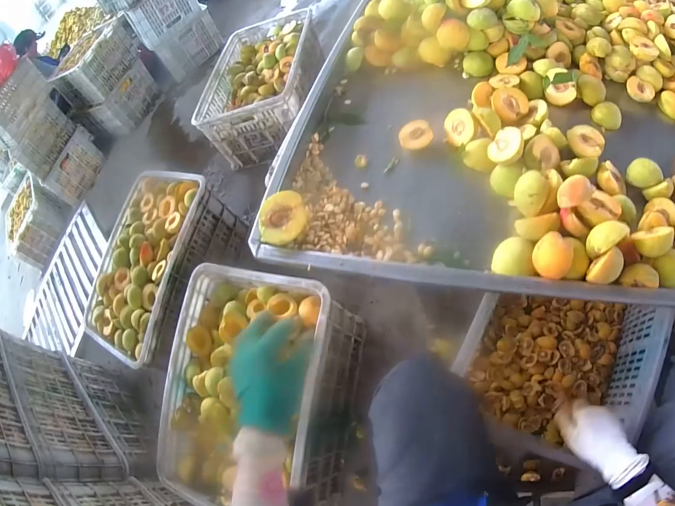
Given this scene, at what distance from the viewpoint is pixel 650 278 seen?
1.126ft

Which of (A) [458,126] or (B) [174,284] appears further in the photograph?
(B) [174,284]

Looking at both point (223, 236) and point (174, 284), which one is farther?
point (223, 236)

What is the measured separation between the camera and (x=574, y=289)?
384 mm

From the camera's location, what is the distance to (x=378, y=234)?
0.542 m

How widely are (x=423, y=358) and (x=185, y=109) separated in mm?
1800

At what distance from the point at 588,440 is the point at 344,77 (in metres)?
0.797

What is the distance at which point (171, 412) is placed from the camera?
2.388 feet

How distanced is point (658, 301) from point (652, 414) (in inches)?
9.97

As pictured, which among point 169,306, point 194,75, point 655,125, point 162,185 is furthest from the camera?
point 194,75

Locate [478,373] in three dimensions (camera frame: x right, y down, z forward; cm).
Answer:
(28.9, 26.2, 70.7)

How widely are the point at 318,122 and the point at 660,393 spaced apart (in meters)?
0.827

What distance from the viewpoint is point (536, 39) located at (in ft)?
1.848

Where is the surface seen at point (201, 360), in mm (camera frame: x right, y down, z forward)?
(-332, 246, 802)

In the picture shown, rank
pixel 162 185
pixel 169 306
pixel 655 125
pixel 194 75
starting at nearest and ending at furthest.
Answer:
pixel 655 125
pixel 169 306
pixel 162 185
pixel 194 75

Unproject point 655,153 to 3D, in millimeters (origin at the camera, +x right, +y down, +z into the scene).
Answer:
(625, -206, 509)

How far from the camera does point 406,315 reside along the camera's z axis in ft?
2.969

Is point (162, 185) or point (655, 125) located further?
point (162, 185)

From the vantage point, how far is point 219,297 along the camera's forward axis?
839mm

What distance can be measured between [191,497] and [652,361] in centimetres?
97.4

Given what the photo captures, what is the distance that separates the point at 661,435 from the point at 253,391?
0.595m

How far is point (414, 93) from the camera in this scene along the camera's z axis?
2.209 feet

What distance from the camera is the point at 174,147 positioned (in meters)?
1.602
